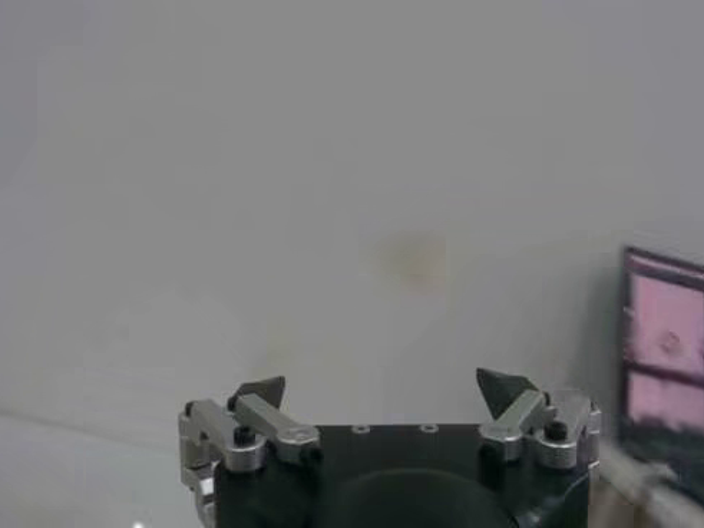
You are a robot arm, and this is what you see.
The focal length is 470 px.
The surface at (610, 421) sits 66 centimetres from the camera.
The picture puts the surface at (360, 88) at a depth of 62 centimetres.
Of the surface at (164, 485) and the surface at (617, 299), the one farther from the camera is the surface at (617, 299).
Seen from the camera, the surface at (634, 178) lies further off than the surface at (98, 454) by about 10 centimetres.
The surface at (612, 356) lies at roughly 67 centimetres from the camera.
